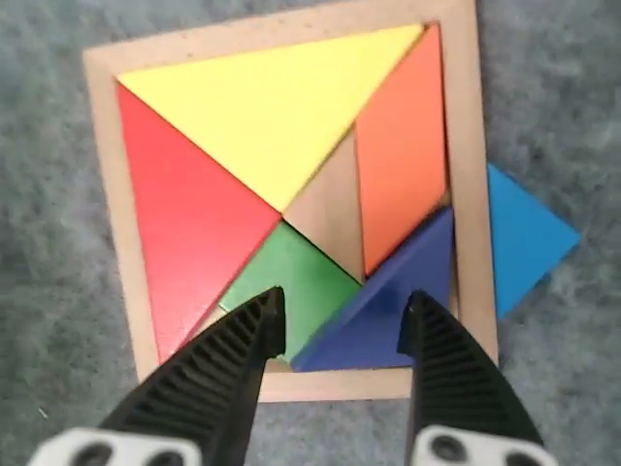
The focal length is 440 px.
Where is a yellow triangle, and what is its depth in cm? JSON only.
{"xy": [273, 108], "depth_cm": 14.4}
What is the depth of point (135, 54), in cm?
15.0
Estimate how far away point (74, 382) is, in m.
0.185
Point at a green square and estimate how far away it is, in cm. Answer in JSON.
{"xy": [296, 277], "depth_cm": 15.2}
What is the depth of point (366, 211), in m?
0.144
